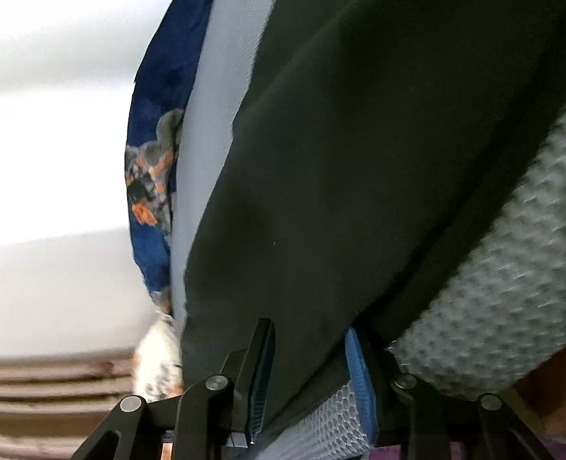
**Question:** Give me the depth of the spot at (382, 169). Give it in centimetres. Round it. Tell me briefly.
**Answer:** Approximately 9cm.

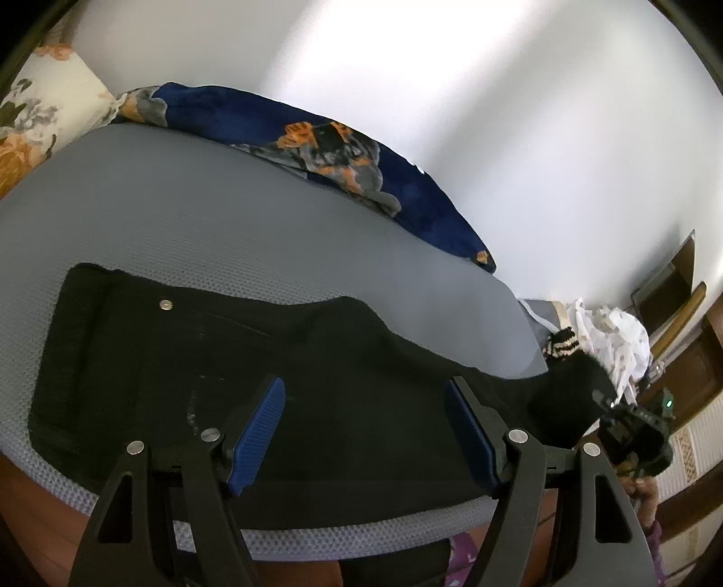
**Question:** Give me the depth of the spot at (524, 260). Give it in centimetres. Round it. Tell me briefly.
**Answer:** Approximately 80cm.

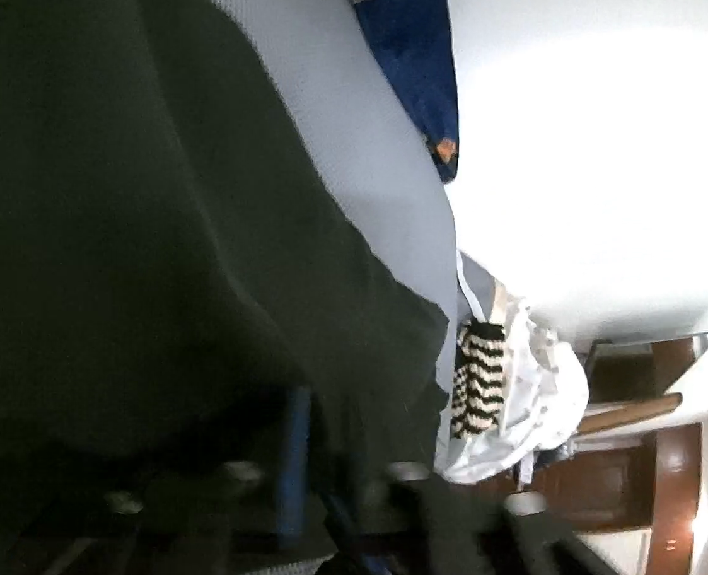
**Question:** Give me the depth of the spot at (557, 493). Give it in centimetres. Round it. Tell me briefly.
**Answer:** Approximately 335cm.

